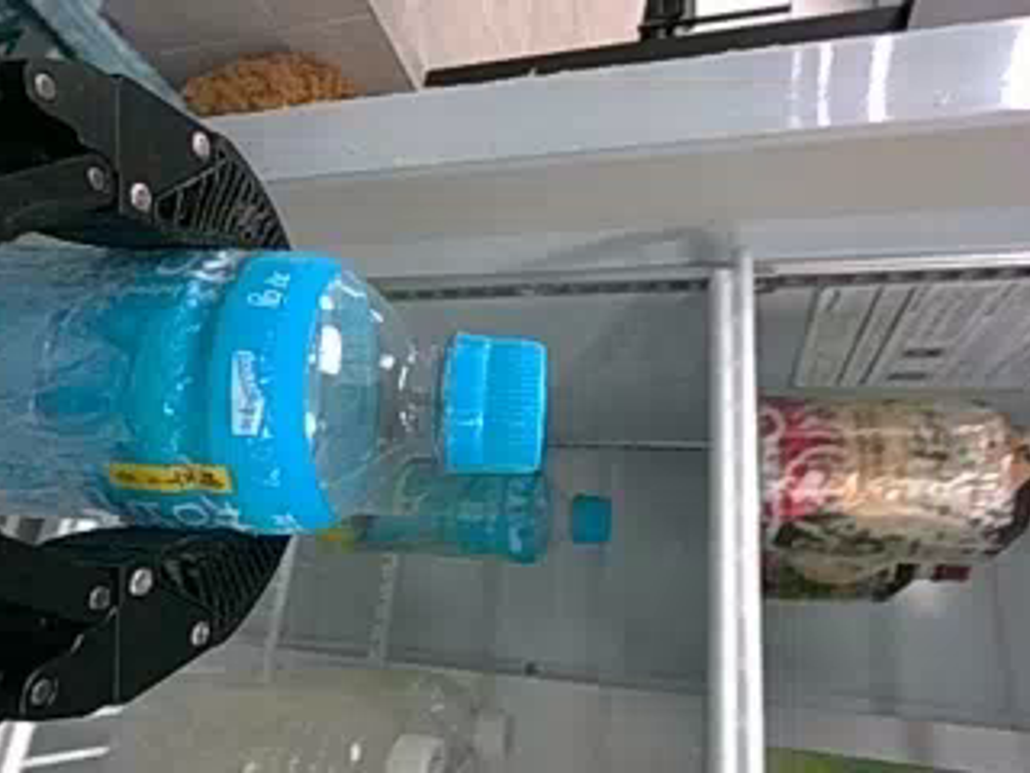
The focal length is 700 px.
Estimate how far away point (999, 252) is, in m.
0.277
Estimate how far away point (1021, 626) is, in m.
0.508
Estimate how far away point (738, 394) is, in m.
0.248
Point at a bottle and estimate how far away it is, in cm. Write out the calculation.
Location: (197, 391)
Edges: (240, 526), (244, 255)
Size in the image = sqrt((244 - 240)^2 + (526 - 255)^2) = 271 px
True size ≈ 5.7 cm
Distance = focal length * true size / size in the image = 700 * 5.7 / 271 = 14.7 cm
